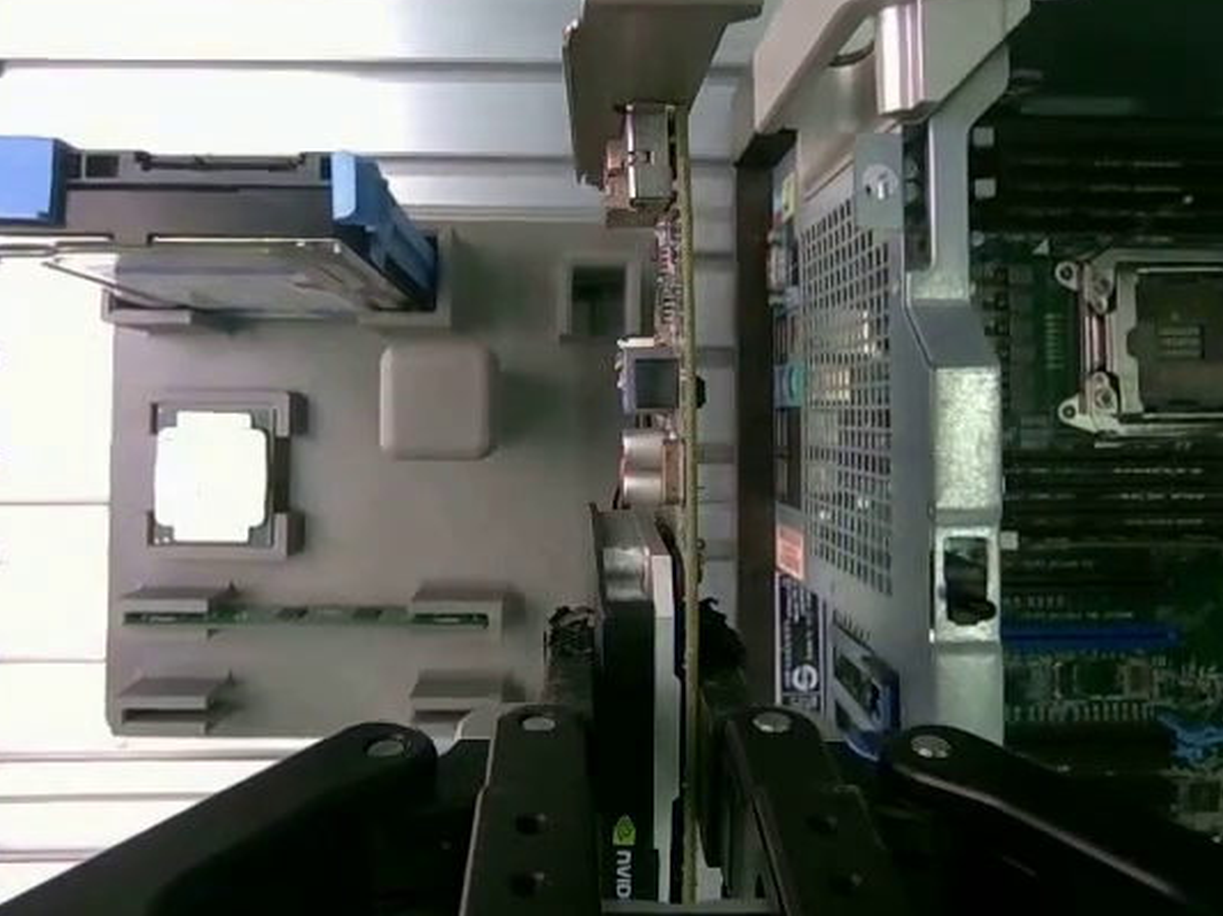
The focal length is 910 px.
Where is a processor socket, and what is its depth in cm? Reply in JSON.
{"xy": [1182, 327], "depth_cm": 36.1}
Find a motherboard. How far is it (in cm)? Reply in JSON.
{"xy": [1153, 258], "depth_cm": 36.2}
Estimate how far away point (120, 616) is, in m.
0.333
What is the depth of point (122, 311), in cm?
32.1
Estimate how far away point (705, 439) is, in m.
0.373
